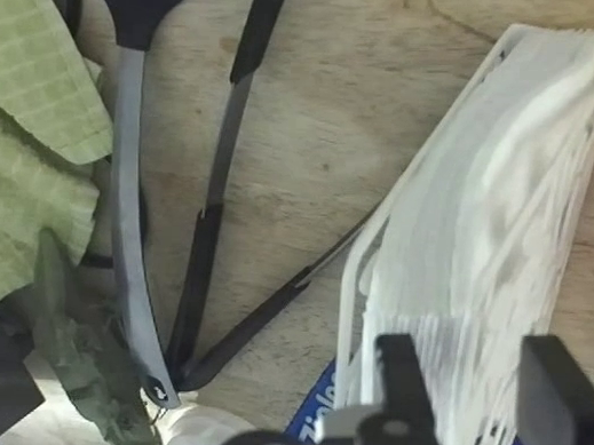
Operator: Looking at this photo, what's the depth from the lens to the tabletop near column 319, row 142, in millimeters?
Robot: 374 mm.
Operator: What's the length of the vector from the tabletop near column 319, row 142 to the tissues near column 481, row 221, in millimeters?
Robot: 183 mm.
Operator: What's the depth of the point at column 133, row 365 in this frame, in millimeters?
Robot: 487 mm.
